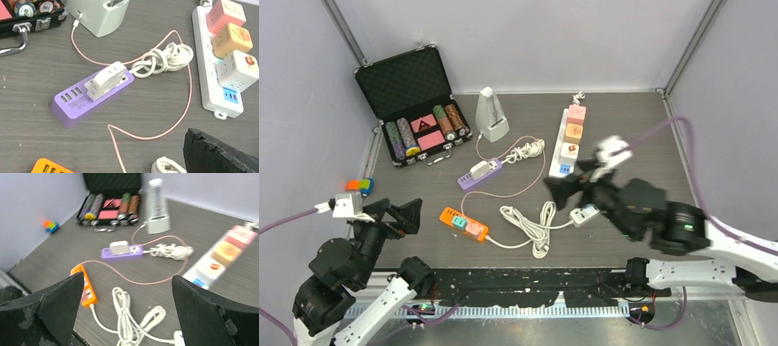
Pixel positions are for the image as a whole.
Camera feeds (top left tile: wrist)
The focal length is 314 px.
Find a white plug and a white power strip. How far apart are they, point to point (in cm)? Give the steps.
White plug: at (106, 80), depth ≈ 46.2 cm
White power strip: at (210, 77), depth ≈ 63.7 cm
Difference across the image ≈ 21.7 cm
Depth difference = 63.7 − 46.2 = 17.5 cm
Distance = √(difference across the image² + depth difference²) = √(21.7² + 17.5²) = 27.9 cm
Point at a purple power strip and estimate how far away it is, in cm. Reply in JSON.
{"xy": [76, 106], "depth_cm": 48.5}
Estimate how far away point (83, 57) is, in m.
0.589
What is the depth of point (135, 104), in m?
0.568
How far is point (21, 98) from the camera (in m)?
0.495
